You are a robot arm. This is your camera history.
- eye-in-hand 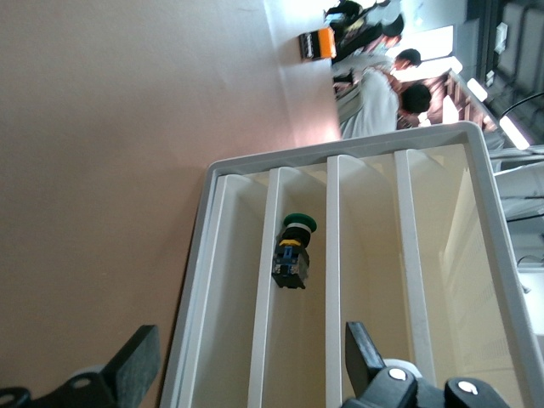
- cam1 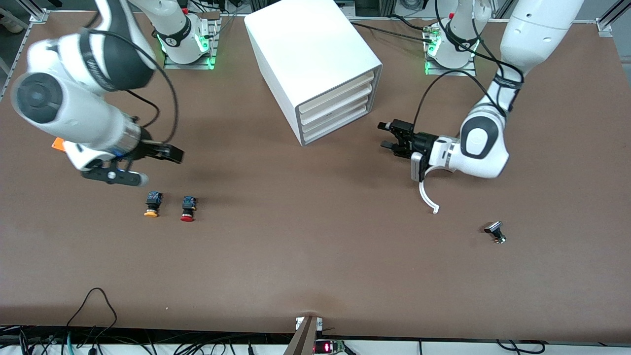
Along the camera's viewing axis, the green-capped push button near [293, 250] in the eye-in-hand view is 13 inches out.
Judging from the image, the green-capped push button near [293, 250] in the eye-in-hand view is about 3 inches long.
